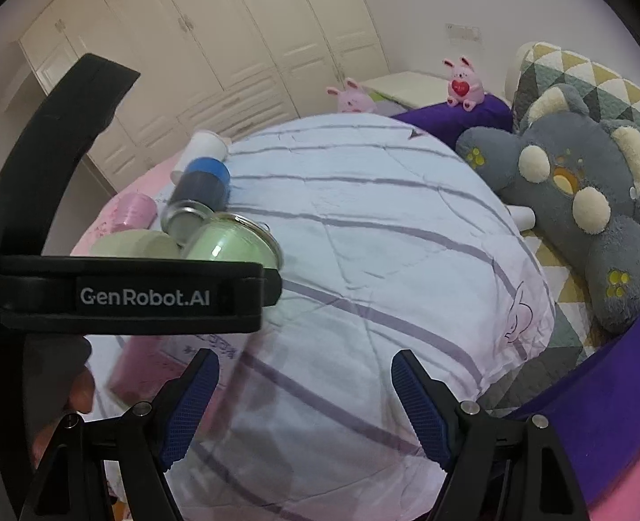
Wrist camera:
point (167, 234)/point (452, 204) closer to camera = Point (452, 204)
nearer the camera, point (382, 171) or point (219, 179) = Point (382, 171)
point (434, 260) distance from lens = 16.6 cm
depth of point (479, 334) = 13.6 cm
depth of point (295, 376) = 14.2 cm
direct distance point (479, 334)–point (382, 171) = 17.3 cm
